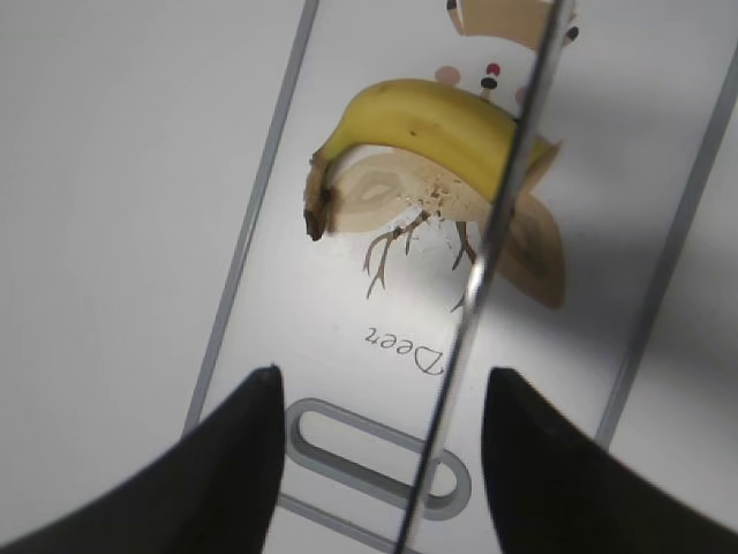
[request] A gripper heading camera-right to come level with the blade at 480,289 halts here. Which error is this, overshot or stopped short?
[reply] stopped short
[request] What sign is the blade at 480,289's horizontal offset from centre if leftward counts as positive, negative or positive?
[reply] negative
